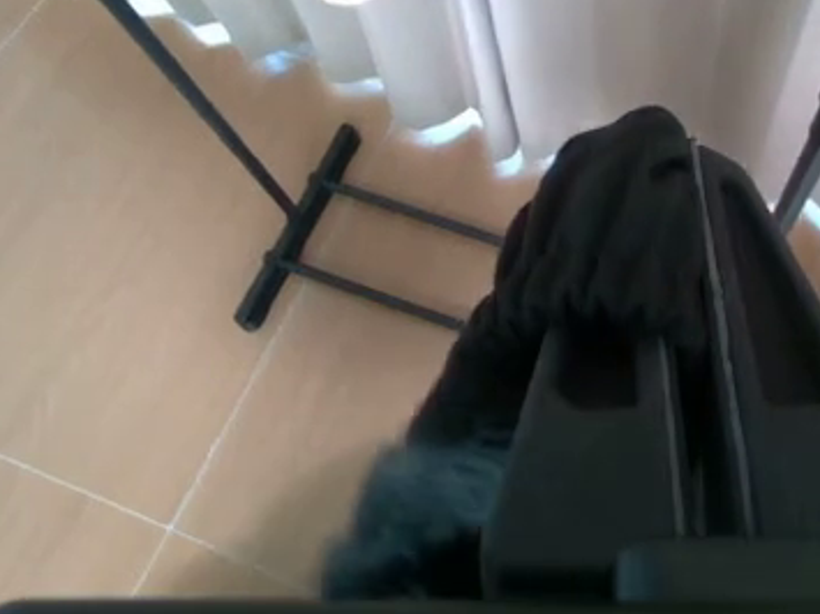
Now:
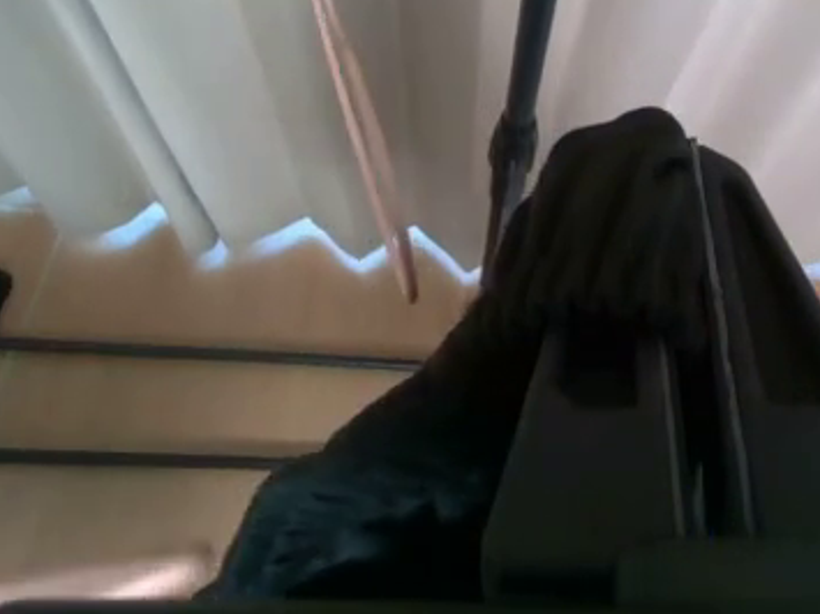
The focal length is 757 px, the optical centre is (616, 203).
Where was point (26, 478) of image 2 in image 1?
[342, 304]
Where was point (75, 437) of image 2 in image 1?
[381, 282]
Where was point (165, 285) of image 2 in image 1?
[467, 176]
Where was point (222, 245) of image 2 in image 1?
[520, 156]
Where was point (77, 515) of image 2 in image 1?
[371, 346]
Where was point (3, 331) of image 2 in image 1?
[347, 180]
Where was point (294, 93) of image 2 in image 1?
[621, 15]
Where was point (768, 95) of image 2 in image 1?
out of view
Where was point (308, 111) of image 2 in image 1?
[629, 35]
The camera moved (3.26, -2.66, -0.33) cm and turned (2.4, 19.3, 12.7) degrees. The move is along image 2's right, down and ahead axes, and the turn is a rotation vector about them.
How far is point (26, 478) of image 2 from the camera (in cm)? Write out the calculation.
Same point in image 1: (342, 304)
Lens distortion: too large to triangulate
Depth ≈ 106.7 cm
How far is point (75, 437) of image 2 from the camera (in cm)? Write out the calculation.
Same point in image 1: (381, 282)
Lens distortion: too large to triangulate
Depth ≈ 110.3 cm
